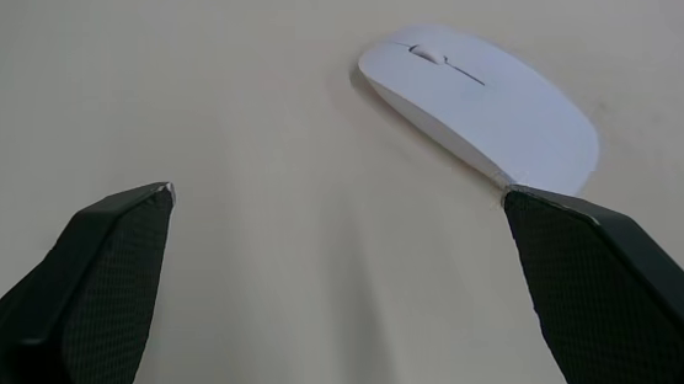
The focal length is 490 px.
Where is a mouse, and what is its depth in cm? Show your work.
Pixel: (466, 92)
Opposite edges: (386, 37), (587, 178)
Apparent size = √((587 - 386)² + (178 - 37)²) = 246 px
Physical size ≈ 11.4 cm
Distance from the camera = focal length · physical size / apparent size = 490 · 11.4 / 246 = 22.7 cm
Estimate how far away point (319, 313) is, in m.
0.17
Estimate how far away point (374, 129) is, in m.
0.22
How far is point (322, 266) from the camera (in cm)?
18.0
